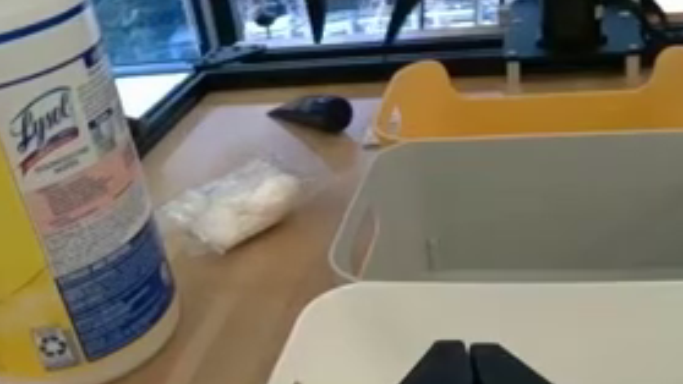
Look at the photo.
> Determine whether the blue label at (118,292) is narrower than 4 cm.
no
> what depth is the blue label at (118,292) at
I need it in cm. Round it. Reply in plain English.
Estimated at 39 cm.
